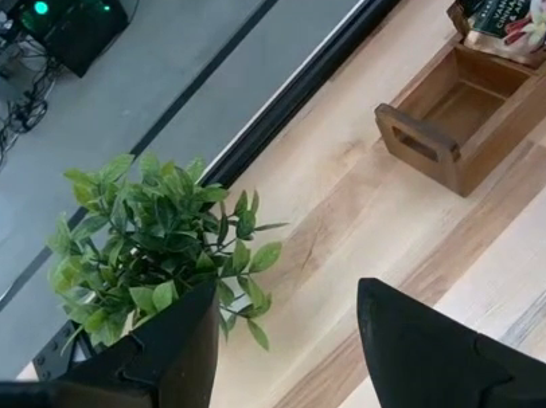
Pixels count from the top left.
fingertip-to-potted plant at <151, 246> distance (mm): 204
